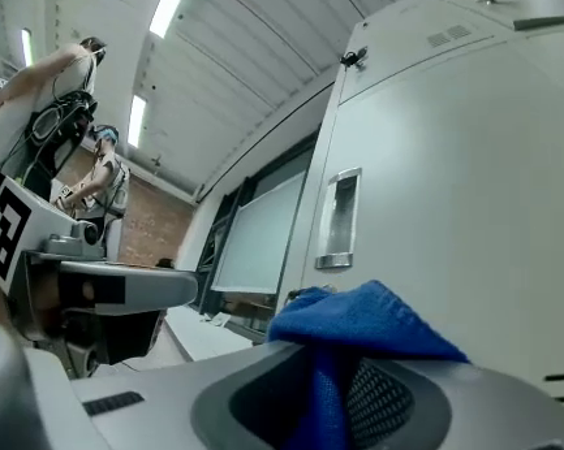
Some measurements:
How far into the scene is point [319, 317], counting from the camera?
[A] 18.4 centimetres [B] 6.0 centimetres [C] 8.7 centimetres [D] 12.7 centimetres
[C]
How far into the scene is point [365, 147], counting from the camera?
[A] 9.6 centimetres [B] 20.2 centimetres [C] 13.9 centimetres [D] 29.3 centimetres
[B]
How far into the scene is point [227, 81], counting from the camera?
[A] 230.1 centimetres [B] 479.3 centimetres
[A]
